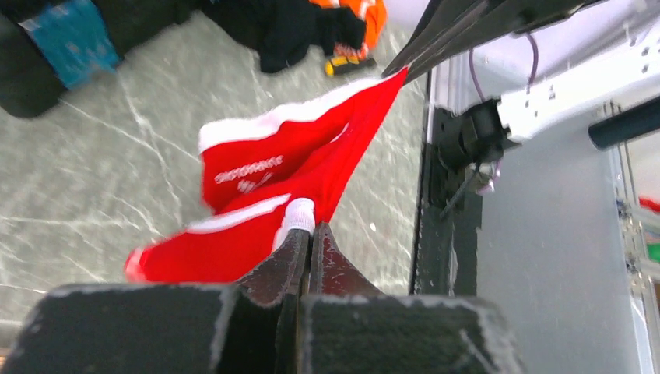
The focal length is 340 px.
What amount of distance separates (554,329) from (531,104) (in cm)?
40.7

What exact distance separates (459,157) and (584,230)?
0.36 m

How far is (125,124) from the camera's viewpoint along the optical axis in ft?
1.46

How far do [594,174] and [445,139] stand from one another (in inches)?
16.80

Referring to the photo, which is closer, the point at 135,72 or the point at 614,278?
the point at 135,72

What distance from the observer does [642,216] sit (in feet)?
2.43

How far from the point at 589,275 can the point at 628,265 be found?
127mm

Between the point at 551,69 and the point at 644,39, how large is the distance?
44.1 cm

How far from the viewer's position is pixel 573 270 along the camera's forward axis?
0.64m

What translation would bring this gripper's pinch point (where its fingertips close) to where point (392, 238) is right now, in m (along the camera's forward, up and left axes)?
(0.381, -0.061, -0.106)

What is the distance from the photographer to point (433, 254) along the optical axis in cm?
54.6

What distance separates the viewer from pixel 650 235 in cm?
75.2

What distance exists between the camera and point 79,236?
391mm

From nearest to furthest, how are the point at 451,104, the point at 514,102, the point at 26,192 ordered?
1. the point at 26,192
2. the point at 514,102
3. the point at 451,104

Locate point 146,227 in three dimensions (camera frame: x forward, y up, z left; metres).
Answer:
(0.418, -0.048, 0.228)

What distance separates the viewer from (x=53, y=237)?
38.2cm

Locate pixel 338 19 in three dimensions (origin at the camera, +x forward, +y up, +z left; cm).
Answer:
(54.8, 27.8, -1.6)

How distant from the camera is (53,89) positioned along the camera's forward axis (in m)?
0.38

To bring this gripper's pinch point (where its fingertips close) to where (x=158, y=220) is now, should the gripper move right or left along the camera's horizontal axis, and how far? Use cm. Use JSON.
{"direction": "left", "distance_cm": 21.1}

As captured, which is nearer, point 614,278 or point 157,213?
point 157,213

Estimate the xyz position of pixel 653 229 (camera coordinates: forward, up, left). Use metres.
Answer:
(0.746, -0.090, -0.728)

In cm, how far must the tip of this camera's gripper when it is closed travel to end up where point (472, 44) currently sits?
12.8

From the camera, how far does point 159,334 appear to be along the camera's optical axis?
0.103 feet

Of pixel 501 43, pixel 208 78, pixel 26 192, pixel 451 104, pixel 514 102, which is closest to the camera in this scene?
pixel 26 192

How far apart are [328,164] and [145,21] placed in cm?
41.9

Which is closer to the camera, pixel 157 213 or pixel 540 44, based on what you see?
pixel 157 213

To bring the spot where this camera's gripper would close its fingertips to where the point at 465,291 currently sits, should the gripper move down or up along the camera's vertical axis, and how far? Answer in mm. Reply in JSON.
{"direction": "down", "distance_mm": 148}
